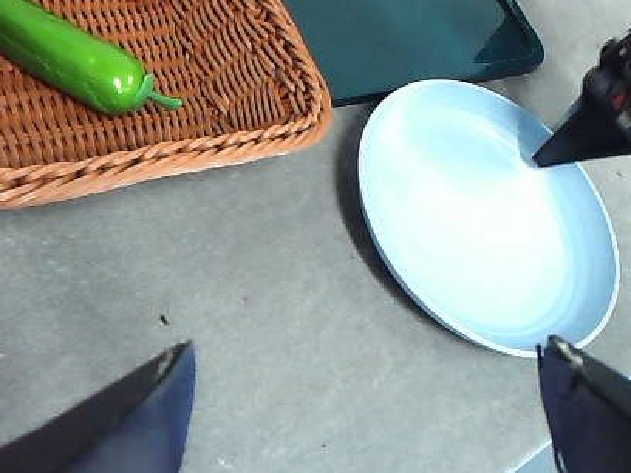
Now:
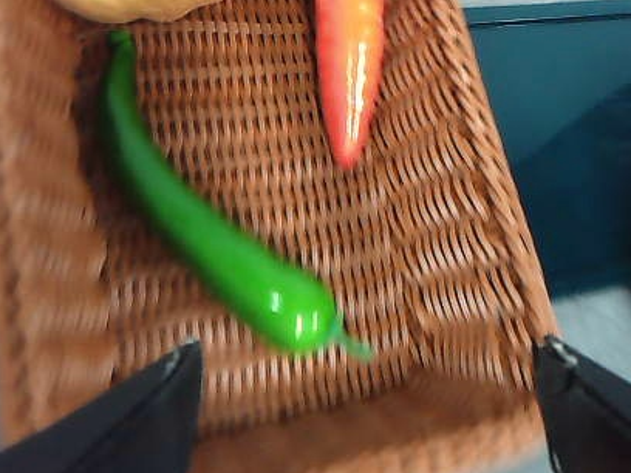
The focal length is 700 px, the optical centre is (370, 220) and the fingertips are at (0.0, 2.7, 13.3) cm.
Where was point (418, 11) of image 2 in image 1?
out of view
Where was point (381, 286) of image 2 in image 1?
[181, 86]
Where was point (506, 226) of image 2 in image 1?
[272, 8]
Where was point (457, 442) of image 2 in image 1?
[256, 137]
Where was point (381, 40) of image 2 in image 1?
out of view
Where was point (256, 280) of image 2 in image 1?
[77, 48]
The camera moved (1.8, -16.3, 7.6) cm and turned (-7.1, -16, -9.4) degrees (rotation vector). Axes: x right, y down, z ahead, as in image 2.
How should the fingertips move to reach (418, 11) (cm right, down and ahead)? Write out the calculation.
Same point in image 1: out of view, so can't triangulate
Estimated depth ~ 32.4 cm
Right of the camera = (x - centre x) * depth / focal length = (418 - 370) * 32.4 / 700 = 2.2 cm
Down from the camera = (y - centre y) * depth / focal length = (11 - 220) * 32.4 / 700 = -9.7 cm
Offset = (right, down, depth) - fingertips = (2.2, -9.7, 32.4) - (0.0, 2.7, 13.3) = (2.2, -12.4, 19.1) cm
Between the fingers? no
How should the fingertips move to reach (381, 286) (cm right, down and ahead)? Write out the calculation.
Same point in image 1: (181, 86)
Lens distortion: small
Without the rotation = (181, 86) rotated by (7.1, 16, 9.4) degrees = (409, -15)
Shift in y = -15 - 286 = -301 px
Pixels from centre = -15 - 220 = -235 px
Depth = (focal length * move down - pixels from centre * move ahead) / shift = (700 * (-16.3) - (-235) * 7.6) / (-301) = (-11410 - (-1786)) / (-301) = -9624 / (-301) = 32.0 cm
Right of the camera = (x - centre x) * depth / focal length = (381 - 370) * 32.0 / 700 = 0.5 cm
Down from the camera = (y - centre y) * depth / focal length = (286 - 220) * 32.0 / 700 = 3.0 cm
Offset = (right, down, depth) - fingertips = (0.5, 3.0, 32.0) - (0.0, 2.7, 13.3) = (0.5, 0.3, 18.7) cm
Between the fingers? no
